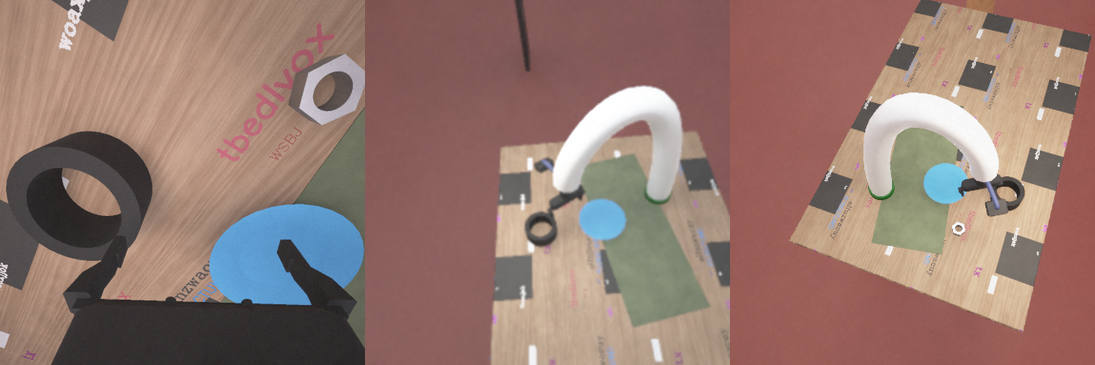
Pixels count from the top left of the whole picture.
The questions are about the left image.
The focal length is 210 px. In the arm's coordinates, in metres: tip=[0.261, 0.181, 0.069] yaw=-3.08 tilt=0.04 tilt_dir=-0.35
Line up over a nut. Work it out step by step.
Nut: at (341, 95)
Going straight down, the gripper lands at: (200, 193)
Gap right in the picture ~ 0.099 m
Gap up in the picture ~ 0.090 m
Picture right, in the arm's axes = (cos(yaw), sin(yaw)) = (cos(-3.08), sin(-3.08)) = (-0.998, -0.062)
Picture up, in the arm's axes = (-sin(yaw), cos(yaw)) = (0.062, -0.998)
Move = gap right * picture right + gap up * picture up = 0.099 * (-0.998, -0.062) + 0.090 * (0.062, -0.998) = (-0.093, -0.096) m
New position = tip + move = (0.261, 0.181) + (-0.093, -0.096) = (0.168, 0.085) m
Length of the move = sqrt((-0.093)**2 + (-0.096)**2) = 0.134 m
Lined up already (within 0.02 m)? 0.134 >= 0.02, so no
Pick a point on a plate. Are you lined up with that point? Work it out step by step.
Plate: at (259, 264)
Going straight down, the gripper lands at: (200, 193)
Gap right in the picture ~ 0.070 m
Gap up in the picture ~ -0.087 m
Picture right, in the arm's axes = (cos(yaw), sin(yaw)) = (cos(-3.08), sin(-3.08)) = (-0.998, -0.062)
Picture up, in the arm's axes = (-sin(yaw), cos(yaw)) = (0.062, -0.998)
Move = gap right * picture right + gap up * picture up = 0.070 * (-0.998, -0.062) + (-0.087) * (0.062, -0.998) = (-0.075, 0.082) m
New position = tip + move = (0.261, 0.181) + (-0.075, 0.082) = (0.186, 0.263) m
Length of the move = sqrt((-0.075)**2 + 0.082**2) = 0.111 m
Lined up (within 0.02 m)? 0.111 >= 0.02, so no
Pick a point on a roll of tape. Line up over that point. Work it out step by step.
Roll of tape: at (58, 209)
Going straight down, the gripper lands at: (200, 193)
Gap right in the picture ~ -0.135 m
Gap up in the picture ~ -0.010 m
Picture right, in the arm's axes = (cos(yaw), sin(yaw)) = (cos(-3.08), sin(-3.08)) = (-0.998, -0.062)
Picture up, in the arm's axes = (-sin(yaw), cos(yaw)) = (0.062, -0.998)
Move = gap right * picture right + gap up * picture up = -0.135 * (-0.998, -0.062) + (-0.010) * (0.062, -0.998) = (0.134, 0.018) m
New position = tip + move = (0.261, 0.181) + (0.134, 0.018) = (0.395, 0.199) m
Length of the move = sqrt(0.134**2 + 0.018**2) = 0.135 m
Lined up already (within 0.02 m)? 0.135 >= 0.02, so no
